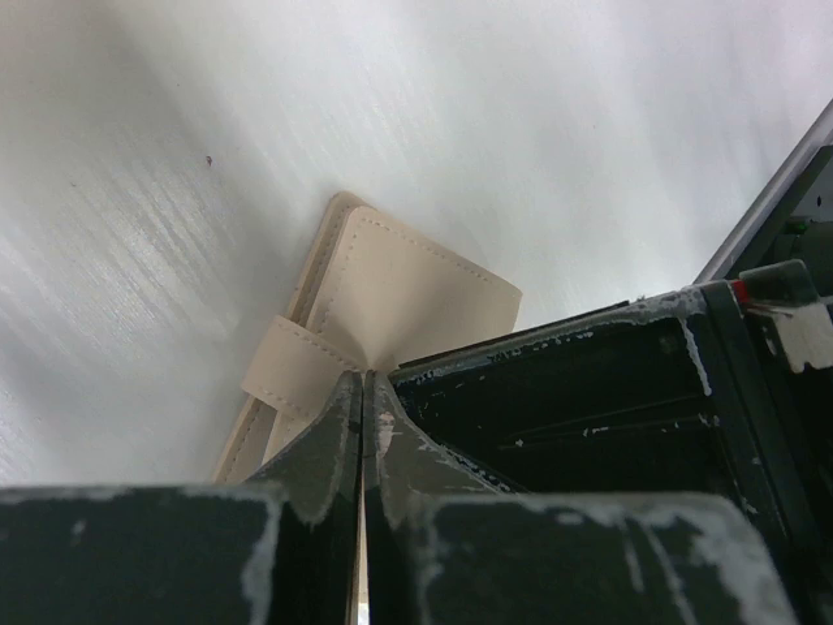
Input: To get my fingers lined up with the beige card holder near (395, 302), which way and how far do I move sideways? Tell me briefly.
Output: Looks like 0.9 cm to the right.
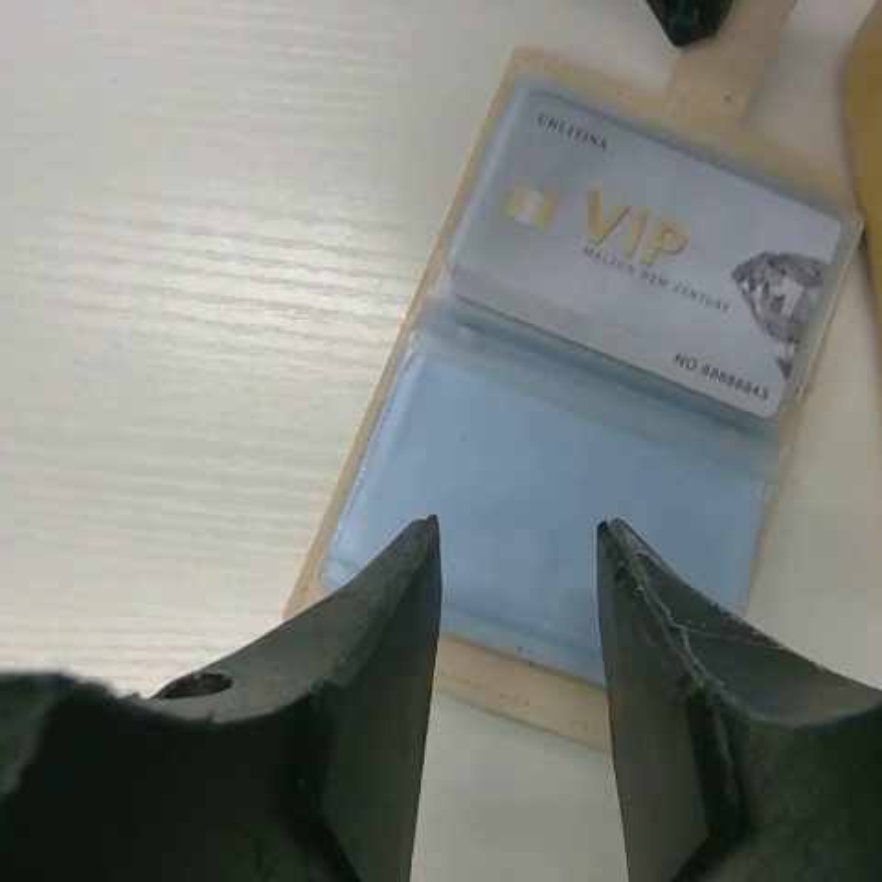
Input: To get my fingers lined up with the beige card holder near (504, 684), which way and how far do I move sideways? Tell me briefly.
Output: Looks like 0.3 cm to the left.
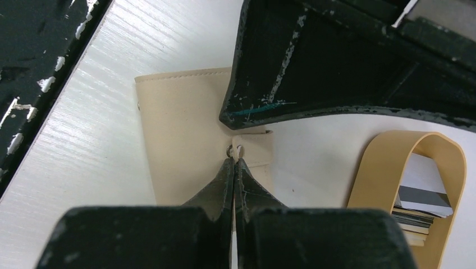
Input: To get my fingers lined up with the beige card holder near (189, 139), which way and how far do I move sideways? Tell me briefly.
Output: Looks like 2.7 cm to the left.
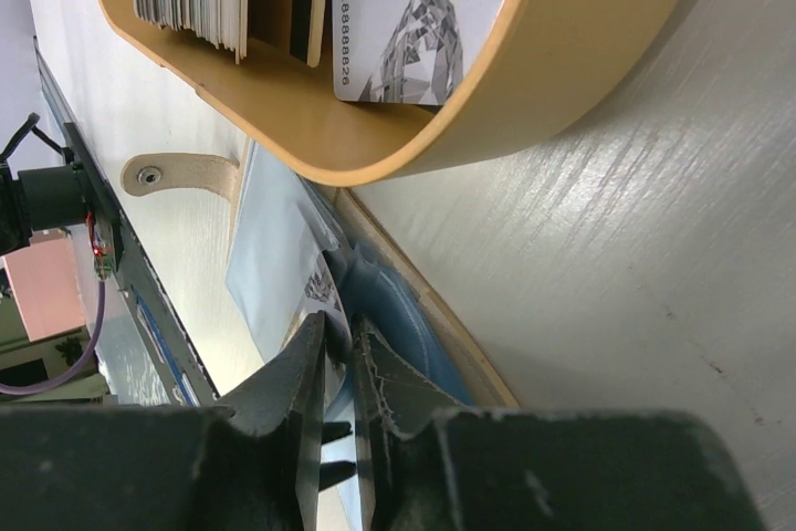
Input: To get my fingers lined up with the oval wooden tray near (565, 47), which way and how far do I move sideways? Tell me briefly.
Output: Looks like 2.7 cm to the right.
